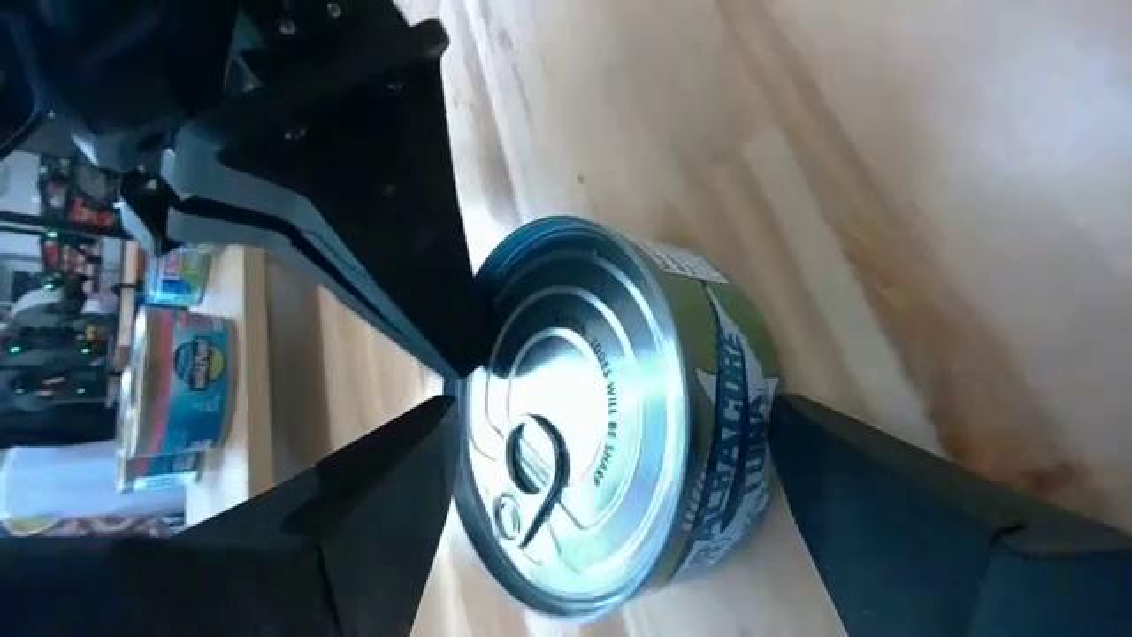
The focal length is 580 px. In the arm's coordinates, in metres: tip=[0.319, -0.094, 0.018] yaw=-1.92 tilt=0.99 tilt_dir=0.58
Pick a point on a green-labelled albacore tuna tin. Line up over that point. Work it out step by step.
Green-labelled albacore tuna tin: at (614, 475)
Spot straight below the gripper: (622, 423)
Offset right in the picture ~ 0.000 m
Offset up in the picture ~ -0.009 m
Picture right, in the arm's axes = (cos(yaw), sin(yaw)) = (cos(-1.92), sin(-1.92)) = (-0.342, -0.940)
Picture up, in the arm's axes = (-sin(yaw), cos(yaw)) = (0.940, -0.342)
Move = offset right * picture right + offset up * picture up = 0.000 * (-0.342, -0.940) + (-0.009) * (0.940, -0.342) = (-0.008, 0.003) m
Target = tip + move = (0.319, -0.094) + (-0.008, 0.003) = (0.311, -0.091) m
Length of the move = sqrt((-0.008)**2 + 0.003**2) = 0.009 m
Lined up before moving (within 0.02 m)? 0.009 < 0.02, so yes
